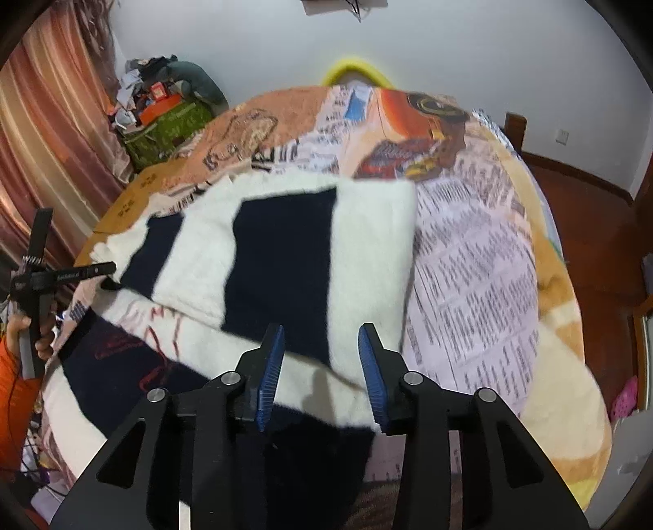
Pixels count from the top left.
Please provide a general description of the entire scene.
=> The photograph shows a room in which a dark and white striped garment lies on a bed with a colourful printed cover. Two black gripper jaws with blue pads extend from the bottom of the view, and a hand holding a black device is visible at the left. Striped curtains, a pale wall and a reddish-brown floor surround the bed.
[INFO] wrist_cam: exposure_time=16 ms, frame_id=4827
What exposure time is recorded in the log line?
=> 16 ms
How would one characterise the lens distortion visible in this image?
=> Wide-angle, with curved edges
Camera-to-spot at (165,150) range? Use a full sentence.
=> Looking through the camera, the spot at (165,150) is about 48.8 inches away.
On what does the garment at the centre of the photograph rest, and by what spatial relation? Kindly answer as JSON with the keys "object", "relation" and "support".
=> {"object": "striped garment", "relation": "on", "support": "bed"}
